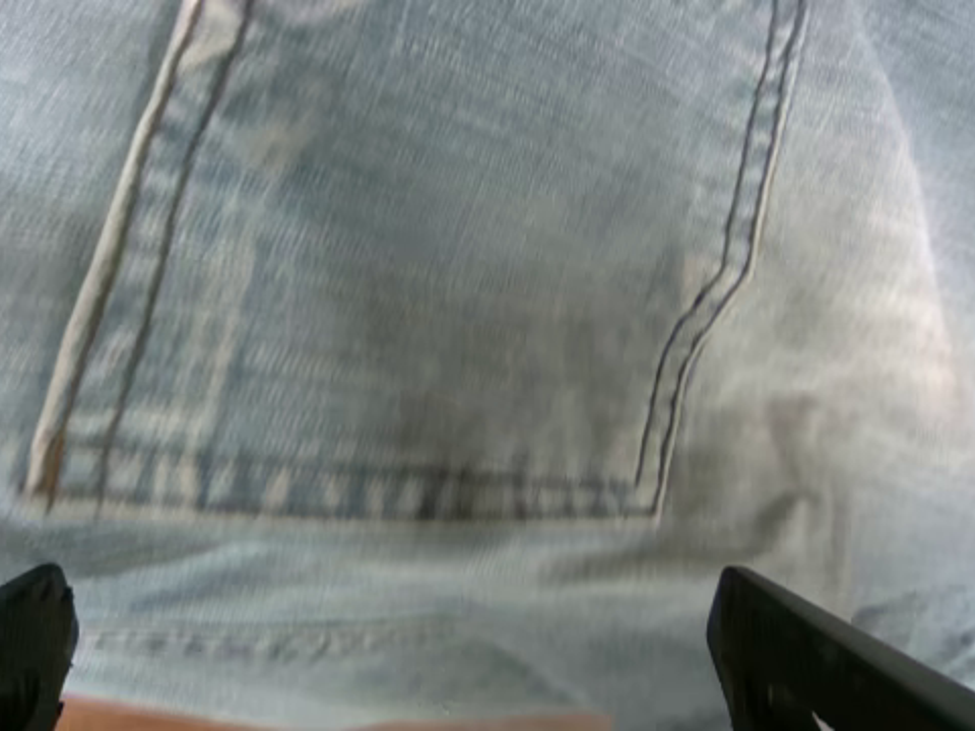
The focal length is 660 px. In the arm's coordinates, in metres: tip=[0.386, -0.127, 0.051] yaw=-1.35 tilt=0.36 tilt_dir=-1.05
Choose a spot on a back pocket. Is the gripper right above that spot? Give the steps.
Back pocket: pixel (417, 267)
Spot straight below the gripper: (306, 428)
Error right in the picture: about 0.026 m
Error up in the picture: about 0.035 m
Picture right, in the arm's axes = (cos(yaw), sin(yaw)) = (cos(-1.35), sin(-1.35)) = (0.219, -0.976)
Picture up, in the arm's axes = (-sin(yaw), cos(yaw)) = (0.976, 0.219)
Move = error right * picture right + error up * picture up = 0.026 * (0.219, -0.976) + 0.035 * (0.976, 0.219) = (0.040, -0.018) m
Target = tip + move = (0.386, -0.127) + (0.040, -0.018) = (0.426, -0.145) m
Distance to move = sqrt(0.040^2 + (-0.018)^2) = 0.044 m
Lined up (within 0.02 m)? 0.044 >= 0.02, so no
